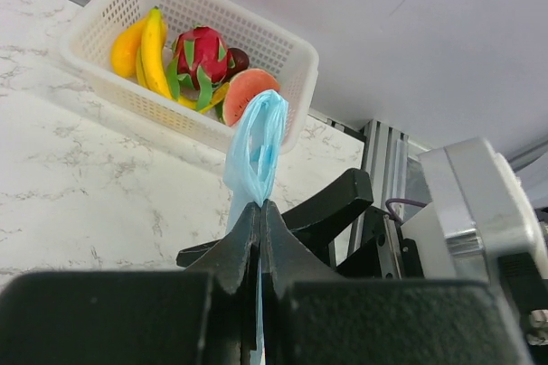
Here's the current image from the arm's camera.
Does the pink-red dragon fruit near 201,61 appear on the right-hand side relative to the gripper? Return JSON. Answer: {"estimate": false}
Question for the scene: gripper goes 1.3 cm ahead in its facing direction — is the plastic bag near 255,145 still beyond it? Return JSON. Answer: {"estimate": true}
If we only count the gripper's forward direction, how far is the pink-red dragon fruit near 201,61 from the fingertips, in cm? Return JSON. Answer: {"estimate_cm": 38.7}
